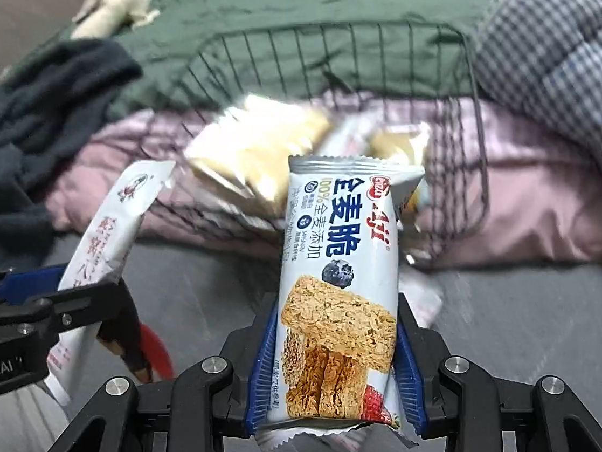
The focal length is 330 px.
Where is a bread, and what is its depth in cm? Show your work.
Position in the image: (344, 322)
Edge pixels: (330, 350), (355, 294)
Size in the image = √((355 - 330)² + (350 - 294)²) = 61 px
True size ≈ 1.9 cm
Distance from the camera = focal length · true size / size in the image = 330 · 1.9 / 61 = 10.3 cm
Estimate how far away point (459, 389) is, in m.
0.067
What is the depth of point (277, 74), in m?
0.438
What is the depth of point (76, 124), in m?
0.457
